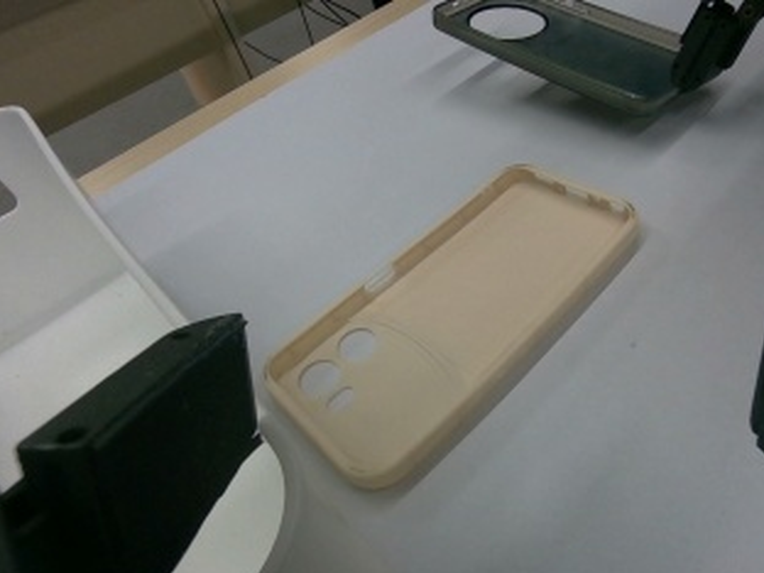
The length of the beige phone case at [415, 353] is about 17.2 centimetres.
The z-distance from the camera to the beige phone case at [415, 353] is 22.1 centimetres.
